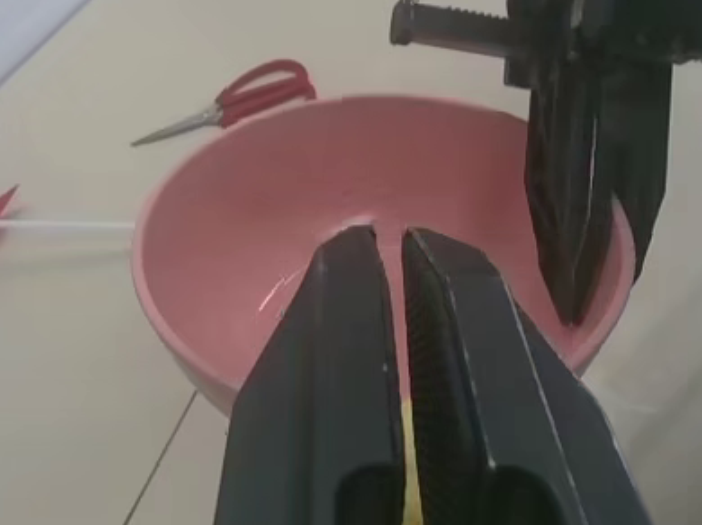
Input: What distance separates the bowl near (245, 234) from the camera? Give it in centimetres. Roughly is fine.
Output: 23 cm or so.
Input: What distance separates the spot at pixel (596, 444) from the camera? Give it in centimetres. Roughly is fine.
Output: 6 cm or so.
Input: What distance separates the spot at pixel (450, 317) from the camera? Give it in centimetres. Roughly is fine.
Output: 7 cm or so.
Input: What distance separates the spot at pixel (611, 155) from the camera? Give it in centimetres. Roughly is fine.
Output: 18 cm or so.
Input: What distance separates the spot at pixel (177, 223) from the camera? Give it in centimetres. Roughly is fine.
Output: 21 cm or so.
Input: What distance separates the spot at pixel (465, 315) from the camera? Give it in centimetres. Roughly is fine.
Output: 7 cm or so.
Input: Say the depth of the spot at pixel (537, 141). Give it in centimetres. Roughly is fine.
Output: 20 cm from the camera.
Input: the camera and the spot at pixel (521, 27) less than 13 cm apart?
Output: nope
